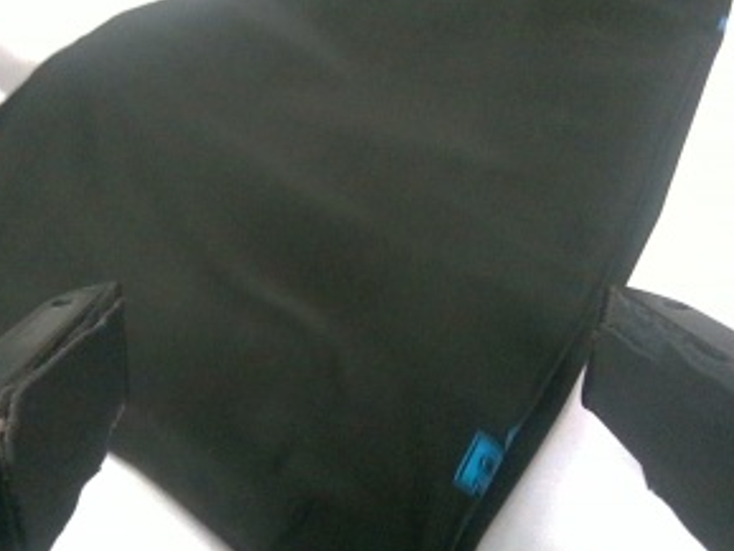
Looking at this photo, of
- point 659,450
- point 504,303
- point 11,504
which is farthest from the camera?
point 504,303

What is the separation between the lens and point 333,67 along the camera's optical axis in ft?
0.666

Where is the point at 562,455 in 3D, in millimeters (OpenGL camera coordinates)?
(46, -43, -138)

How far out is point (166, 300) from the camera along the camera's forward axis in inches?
6.02

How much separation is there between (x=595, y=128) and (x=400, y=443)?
121mm

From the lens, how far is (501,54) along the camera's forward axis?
20.6 centimetres

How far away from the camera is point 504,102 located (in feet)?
0.635

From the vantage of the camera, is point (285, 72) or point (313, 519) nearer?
point (313, 519)

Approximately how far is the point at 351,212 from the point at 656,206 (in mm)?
89

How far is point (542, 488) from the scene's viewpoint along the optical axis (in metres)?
0.134

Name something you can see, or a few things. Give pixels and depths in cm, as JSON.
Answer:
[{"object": "garment", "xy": [346, 206], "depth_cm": 16.7}, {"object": "small blue tag", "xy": [483, 463], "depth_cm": 13.3}]

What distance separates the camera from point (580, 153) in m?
0.182

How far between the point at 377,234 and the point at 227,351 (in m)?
0.054

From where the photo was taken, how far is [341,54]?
0.678ft

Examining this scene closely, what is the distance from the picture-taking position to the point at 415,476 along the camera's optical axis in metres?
0.131

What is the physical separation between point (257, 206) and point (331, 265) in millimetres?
33

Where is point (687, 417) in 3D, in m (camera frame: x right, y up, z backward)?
(0.042, -0.019, -0.078)

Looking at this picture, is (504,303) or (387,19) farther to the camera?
(387,19)
